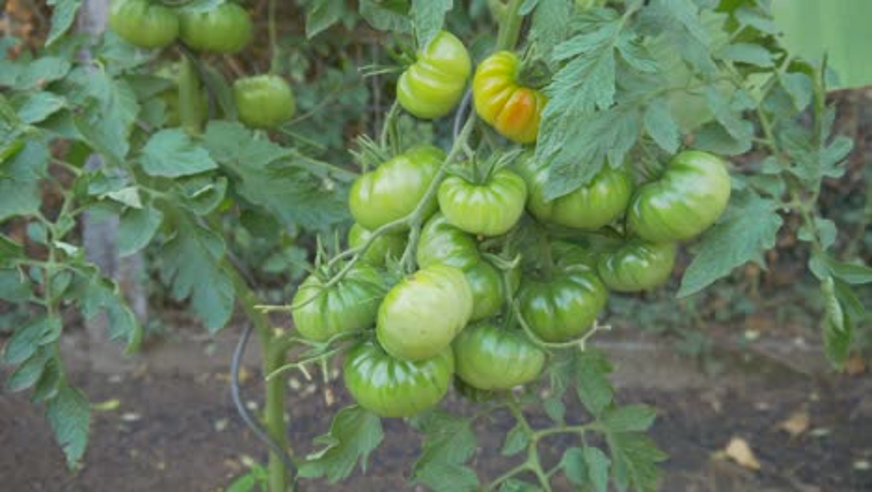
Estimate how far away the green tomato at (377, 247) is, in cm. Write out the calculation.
Edge pixels: (347, 240), (403, 250)
Real size ≈ 5.3 cm
Apparent size = √((403 − 347)² + (250 − 240)²) = 57 px
Focal length ≈ 870 px
Distance from the camera = focal length × real size ÷ apparent size = 870 × 5.3 ÷ 57 = 80.9 cm
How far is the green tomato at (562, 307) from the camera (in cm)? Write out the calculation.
Edge pixels: (516, 295), (607, 295)
Real size ≈ 8.3 cm
Apparent size = 607 − 516 = 91 px
Distance from the camera = focal length × real size ÷ apparent size = 870 × 8.3 ÷ 91 = 79.4 cm
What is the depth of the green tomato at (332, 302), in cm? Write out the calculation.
Edge pixels: (291, 302), (380, 302)
Real size ≈ 7.3 cm
Apparent size = 380 − 291 = 89 px
Distance from the camera = focal length × real size ÷ apparent size = 870 × 7.3 ÷ 89 = 71.4 cm
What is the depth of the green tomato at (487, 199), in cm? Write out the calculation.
Edge pixels: (437, 199), (527, 199)
Real size ≈ 7.3 cm
Apparent size = 527 − 437 = 90 px
Distance from the camera = focal length × real size ÷ apparent size = 870 × 7.3 ÷ 90 = 70.6 cm
